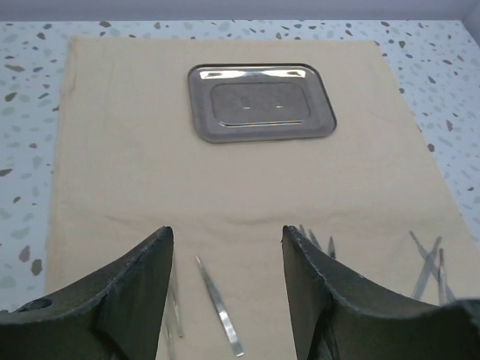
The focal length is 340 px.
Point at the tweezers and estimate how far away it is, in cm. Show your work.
Location: (213, 293)
Opposite edges: (198, 257), (240, 356)
Span in pixels = sqrt((240 - 198)^2 + (356 - 257)^2) = 108 px
Real span ≈ 13.0 cm
Depth = focal length * real span / span in pixels = 340 * 13.0 / 108 = 40.9 cm
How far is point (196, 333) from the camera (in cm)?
40.4
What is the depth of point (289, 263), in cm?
13.2
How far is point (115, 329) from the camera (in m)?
0.08
